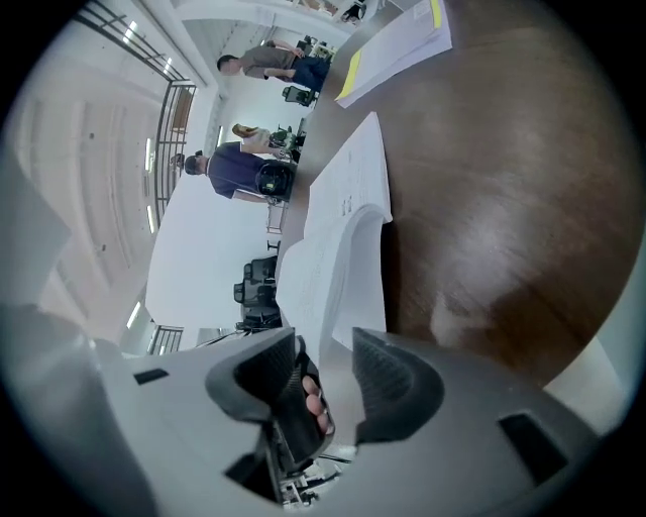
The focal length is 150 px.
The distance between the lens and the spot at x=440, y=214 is 4 in.
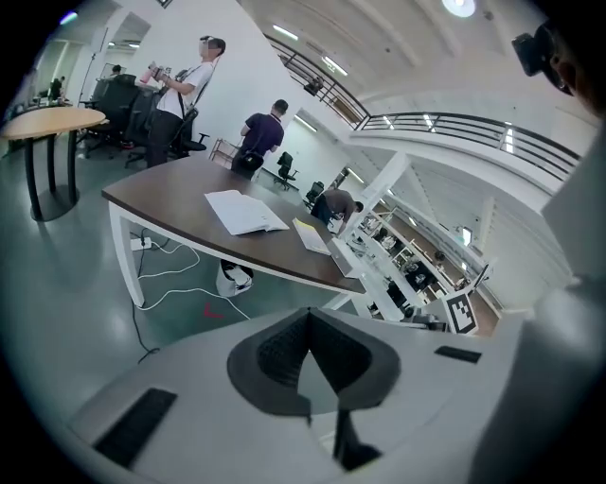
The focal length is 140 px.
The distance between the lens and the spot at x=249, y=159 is 59 in.
